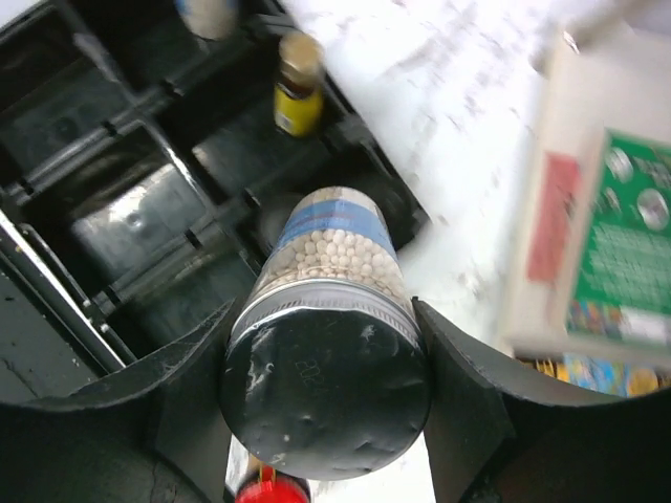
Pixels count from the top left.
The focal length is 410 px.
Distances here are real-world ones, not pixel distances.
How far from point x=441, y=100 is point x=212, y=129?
~10.2 inches
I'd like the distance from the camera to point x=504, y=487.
~2.6 inches
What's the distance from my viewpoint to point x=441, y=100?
~18.4 inches
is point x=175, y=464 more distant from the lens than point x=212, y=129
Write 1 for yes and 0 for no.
0
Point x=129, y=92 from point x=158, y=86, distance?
~1.0 inches
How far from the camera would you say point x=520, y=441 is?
~2.2 inches
